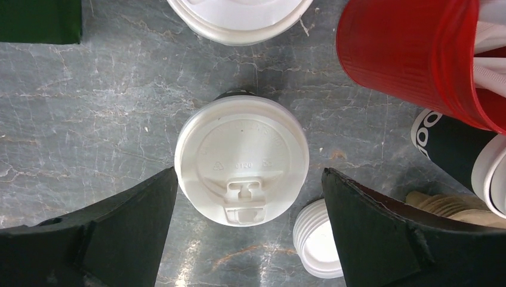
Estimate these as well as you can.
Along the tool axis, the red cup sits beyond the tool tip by 60 millimetres.
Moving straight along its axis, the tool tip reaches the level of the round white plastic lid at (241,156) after 14 millimetres.
